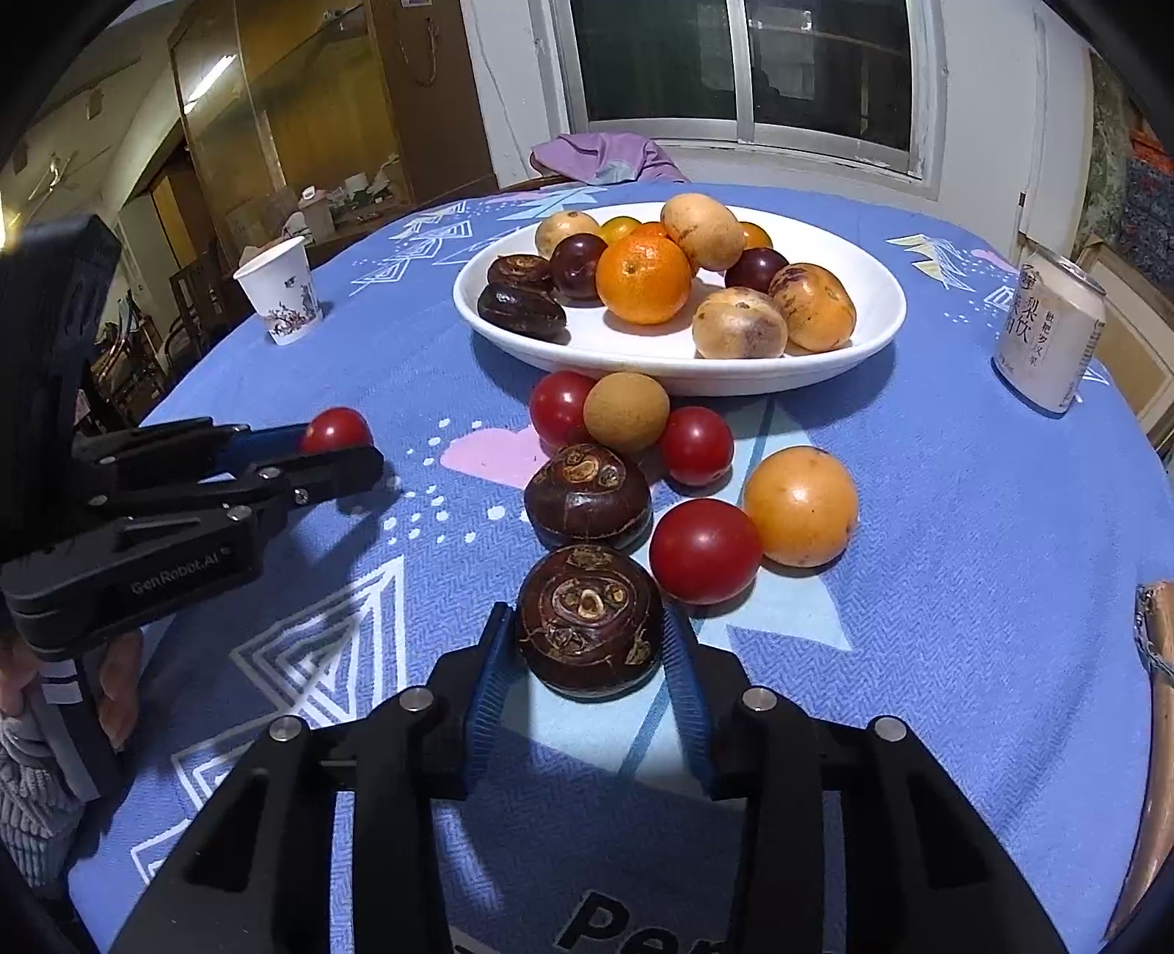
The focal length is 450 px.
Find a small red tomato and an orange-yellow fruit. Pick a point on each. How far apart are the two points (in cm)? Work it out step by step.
Small red tomato: at (706, 548), depth ≈ 11.6 cm
Orange-yellow fruit: at (800, 501), depth ≈ 11.9 cm
Difference across the image ≈ 3.2 cm
Depth difference = 11.9 - 11.6 = 0.3 cm
Straight-line distance = √(difference across the image² + depth difference²) = √(3.2² + 0.3²) = 3.2 cm
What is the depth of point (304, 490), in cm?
12.5
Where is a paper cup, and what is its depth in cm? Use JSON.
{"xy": [275, 279], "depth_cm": 27.3}
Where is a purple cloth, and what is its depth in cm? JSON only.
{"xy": [585, 157], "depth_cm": 88.5}
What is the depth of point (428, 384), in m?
0.226
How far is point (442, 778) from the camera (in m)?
0.062
